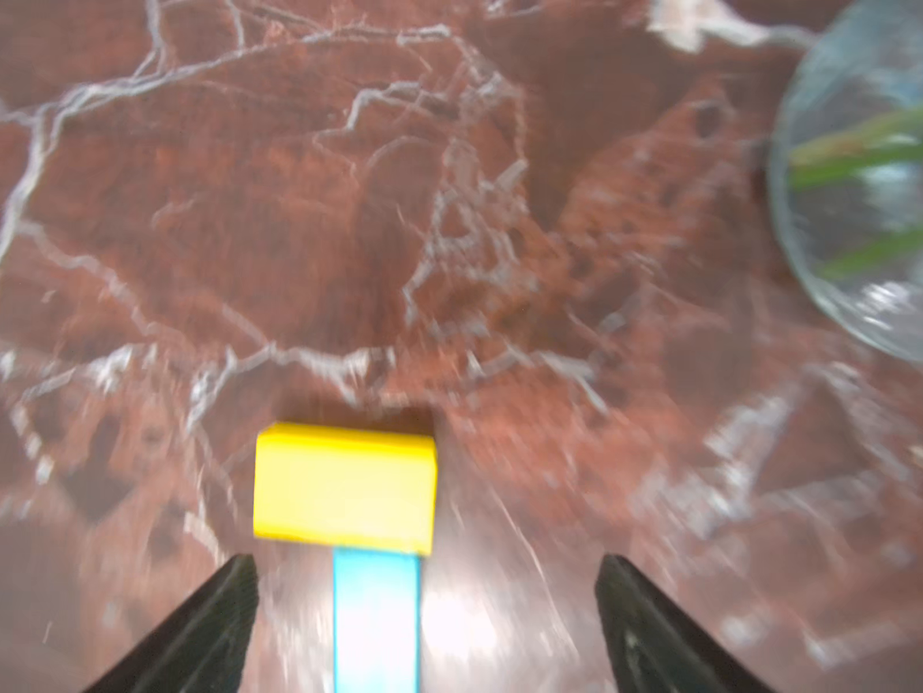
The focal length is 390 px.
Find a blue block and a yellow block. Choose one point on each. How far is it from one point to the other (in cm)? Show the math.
Blue block: pixel (377, 588), depth ~ 13.2 cm
Yellow block: pixel (342, 487), depth ~ 12.9 cm
Offset in the image plane ~ 3.5 cm
Depth offset = 13.2 - 12.9 = 0.3 cm
Total distance = sqrt(offset in the image plane**2 + depth offset**2) = sqrt(3.5**2 + 0.3**2) = 3.5 cm
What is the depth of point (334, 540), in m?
0.13
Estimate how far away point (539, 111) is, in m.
0.14
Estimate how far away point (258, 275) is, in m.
0.14
